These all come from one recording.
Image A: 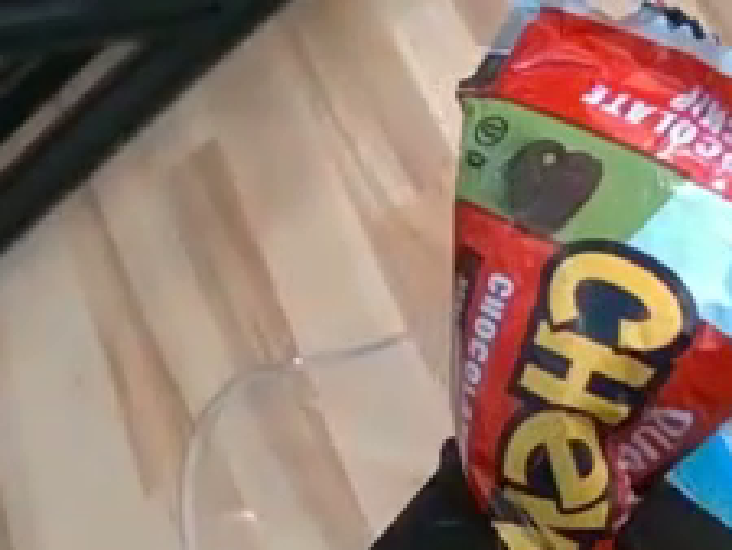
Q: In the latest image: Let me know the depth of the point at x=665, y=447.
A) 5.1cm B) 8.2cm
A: B)
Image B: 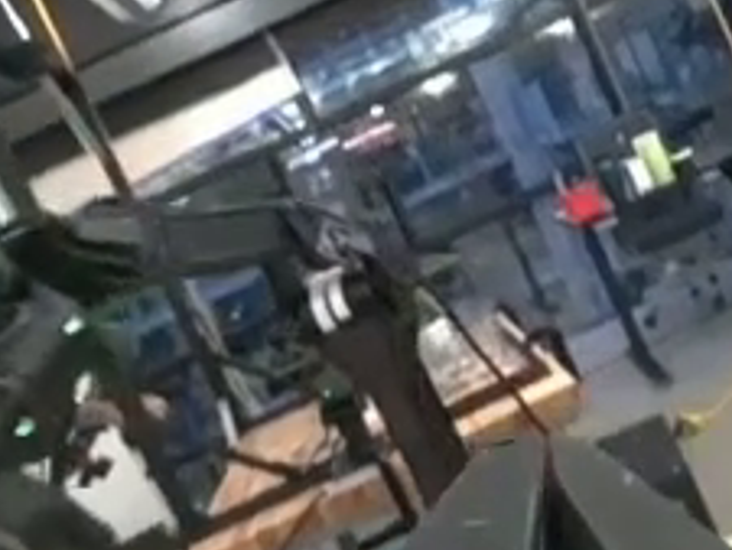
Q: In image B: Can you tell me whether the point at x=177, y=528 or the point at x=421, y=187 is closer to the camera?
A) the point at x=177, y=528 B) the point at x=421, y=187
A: A)
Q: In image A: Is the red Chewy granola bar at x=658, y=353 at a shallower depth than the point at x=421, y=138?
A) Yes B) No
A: A)
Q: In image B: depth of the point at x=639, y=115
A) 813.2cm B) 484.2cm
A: B)
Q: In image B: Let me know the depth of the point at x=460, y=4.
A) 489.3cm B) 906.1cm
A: A)
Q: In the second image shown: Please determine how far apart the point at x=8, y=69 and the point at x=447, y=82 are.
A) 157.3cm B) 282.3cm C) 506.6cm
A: B)
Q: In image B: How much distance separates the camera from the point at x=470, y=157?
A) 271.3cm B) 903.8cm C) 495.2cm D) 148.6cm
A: C)
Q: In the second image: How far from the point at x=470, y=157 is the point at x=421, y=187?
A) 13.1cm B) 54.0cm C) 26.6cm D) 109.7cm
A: C)
